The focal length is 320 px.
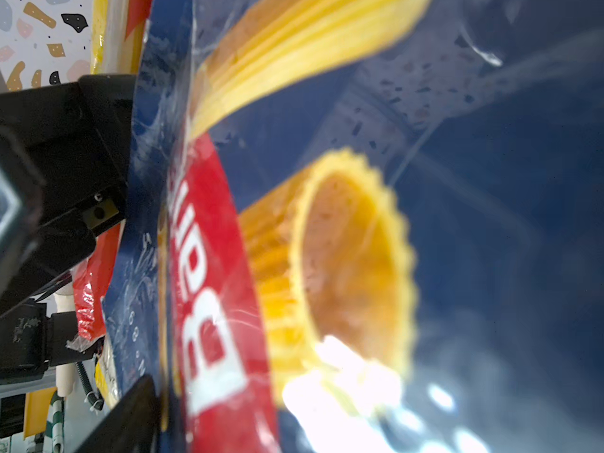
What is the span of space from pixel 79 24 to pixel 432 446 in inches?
31.08

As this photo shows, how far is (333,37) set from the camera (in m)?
0.050

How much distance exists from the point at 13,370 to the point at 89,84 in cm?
38.9

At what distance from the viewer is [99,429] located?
0.066 meters

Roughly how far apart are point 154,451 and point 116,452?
0.71 inches

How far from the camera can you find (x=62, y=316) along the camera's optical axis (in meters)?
0.395

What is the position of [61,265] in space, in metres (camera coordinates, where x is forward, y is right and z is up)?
(0.122, -0.099, -0.015)

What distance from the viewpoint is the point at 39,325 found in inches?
14.79

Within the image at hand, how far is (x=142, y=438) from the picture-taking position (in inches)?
2.78

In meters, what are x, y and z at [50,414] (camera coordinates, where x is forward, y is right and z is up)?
(0.762, -0.635, -0.442)

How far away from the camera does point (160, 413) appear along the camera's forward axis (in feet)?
0.268

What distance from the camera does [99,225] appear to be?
0.146 metres

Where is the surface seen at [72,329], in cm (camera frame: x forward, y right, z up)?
(39.7, -30.3, -12.7)

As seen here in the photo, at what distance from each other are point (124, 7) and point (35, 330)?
15.23 inches

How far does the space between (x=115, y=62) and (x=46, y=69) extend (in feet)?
1.800

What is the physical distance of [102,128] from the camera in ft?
0.461

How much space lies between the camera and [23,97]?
112 mm
